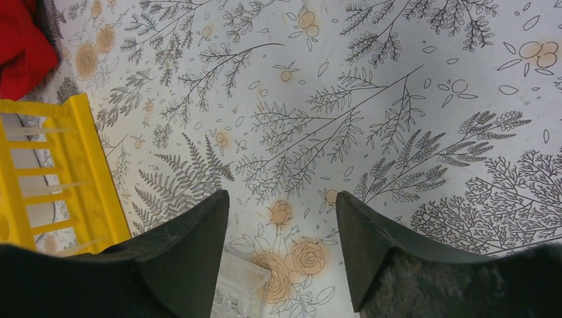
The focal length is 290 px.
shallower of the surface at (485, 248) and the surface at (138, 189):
the surface at (485, 248)
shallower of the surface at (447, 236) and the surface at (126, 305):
the surface at (126, 305)
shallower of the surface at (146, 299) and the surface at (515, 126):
the surface at (146, 299)
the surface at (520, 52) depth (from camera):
157 millimetres
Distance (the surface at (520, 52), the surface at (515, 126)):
41 millimetres
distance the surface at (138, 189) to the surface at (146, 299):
267 millimetres
